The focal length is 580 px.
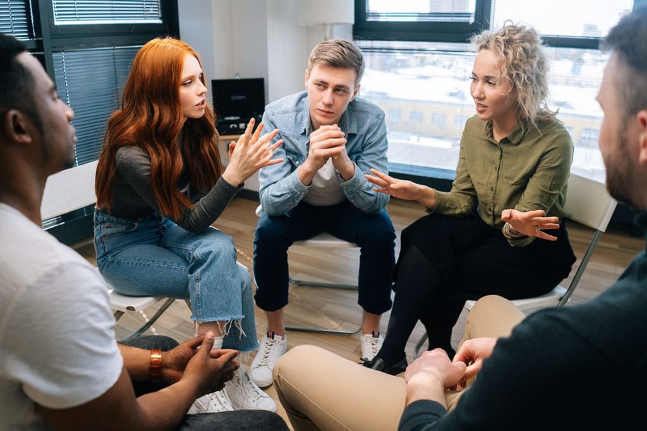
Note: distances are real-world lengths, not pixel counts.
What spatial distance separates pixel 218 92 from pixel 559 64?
2193 mm

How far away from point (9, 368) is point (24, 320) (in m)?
0.08

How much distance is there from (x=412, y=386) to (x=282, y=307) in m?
1.20

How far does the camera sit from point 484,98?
203cm

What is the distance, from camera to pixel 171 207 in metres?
1.88

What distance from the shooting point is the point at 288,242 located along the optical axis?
7.29 feet

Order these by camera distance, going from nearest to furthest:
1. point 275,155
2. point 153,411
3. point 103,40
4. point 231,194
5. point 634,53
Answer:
point 634,53 → point 153,411 → point 231,194 → point 275,155 → point 103,40

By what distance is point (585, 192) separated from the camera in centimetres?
200

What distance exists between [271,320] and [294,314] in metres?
0.39

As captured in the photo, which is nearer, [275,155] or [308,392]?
[308,392]

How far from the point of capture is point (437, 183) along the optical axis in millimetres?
4152

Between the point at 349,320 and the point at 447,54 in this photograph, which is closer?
the point at 349,320

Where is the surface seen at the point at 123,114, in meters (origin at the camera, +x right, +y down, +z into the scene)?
(-0.67, -0.34, 1.92)

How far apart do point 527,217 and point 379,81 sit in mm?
2736

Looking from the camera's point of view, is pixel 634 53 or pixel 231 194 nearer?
pixel 634 53

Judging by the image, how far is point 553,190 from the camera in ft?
6.38

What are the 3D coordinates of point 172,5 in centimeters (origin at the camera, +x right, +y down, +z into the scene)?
(-105, -147, 402)

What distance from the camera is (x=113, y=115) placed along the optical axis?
6.32 ft

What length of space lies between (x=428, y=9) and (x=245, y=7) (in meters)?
1.26

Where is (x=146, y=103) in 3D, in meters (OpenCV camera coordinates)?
(-0.59, -0.37, 1.91)

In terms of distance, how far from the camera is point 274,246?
86.4 inches

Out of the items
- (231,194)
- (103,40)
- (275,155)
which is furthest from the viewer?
(103,40)

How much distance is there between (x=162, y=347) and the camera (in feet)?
4.85
